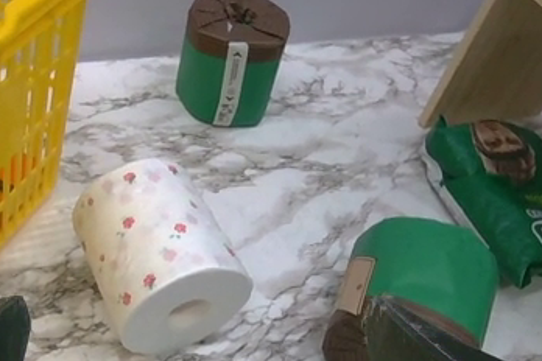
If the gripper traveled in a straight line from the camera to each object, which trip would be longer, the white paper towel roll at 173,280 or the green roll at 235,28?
The green roll
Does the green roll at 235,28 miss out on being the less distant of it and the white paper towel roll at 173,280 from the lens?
Yes
